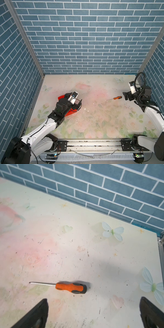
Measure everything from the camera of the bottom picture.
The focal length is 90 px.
how far do the fingers have to go forward to get to the orange-handled screwdriver at (66,286)
Answer in meters. Answer: 0.117m
If the gripper were to line up with the orange-handled screwdriver at (66,286), would it shift left or right? Answer: left
